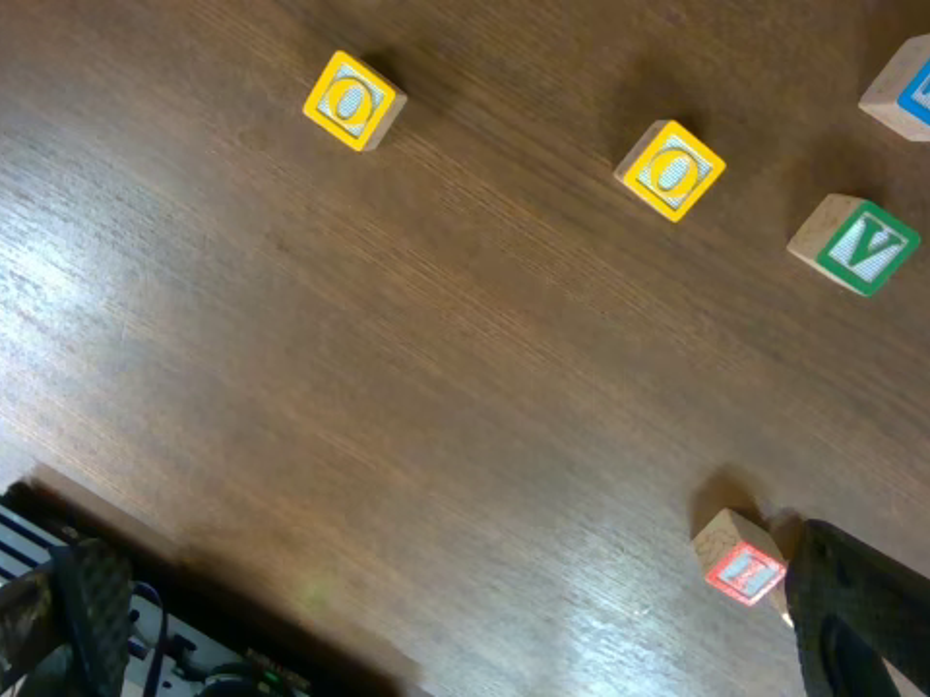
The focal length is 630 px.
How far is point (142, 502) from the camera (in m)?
0.387
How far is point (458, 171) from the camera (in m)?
0.297
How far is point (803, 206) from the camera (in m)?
0.282
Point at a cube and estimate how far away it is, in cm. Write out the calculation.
Location: (353, 105)
Edge pixels: (317, 79), (388, 126)
Size in the image = √((388 − 317)² + (126 − 79)²) = 85 px
True size ≈ 3.5 cm
Distance = focal length × true size / size in the image = 630 × 3.5 / 85 = 25.9 cm
